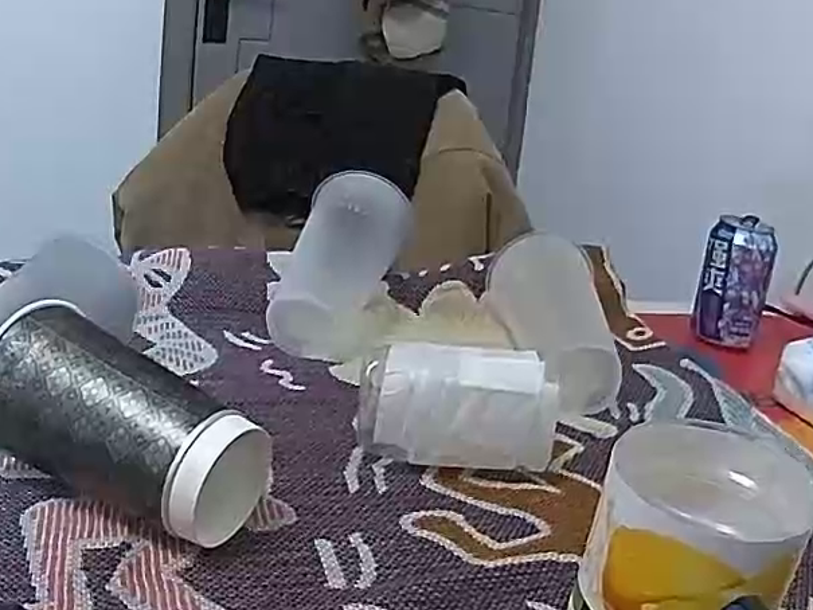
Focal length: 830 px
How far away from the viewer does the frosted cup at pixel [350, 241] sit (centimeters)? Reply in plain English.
The frosted cup at pixel [350, 241] appears at a camera distance of 62.3 centimeters.

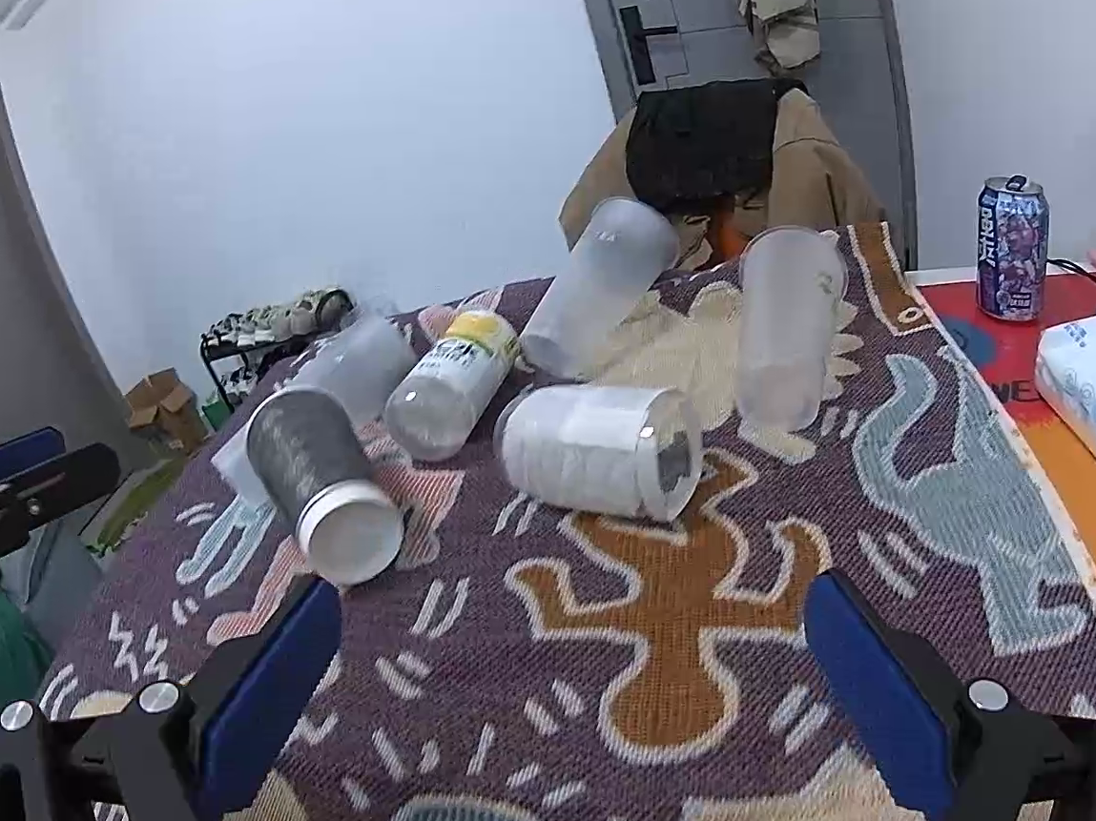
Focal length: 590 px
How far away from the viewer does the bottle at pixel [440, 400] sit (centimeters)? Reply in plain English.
The bottle at pixel [440, 400] appears at a camera distance of 40.2 centimeters.

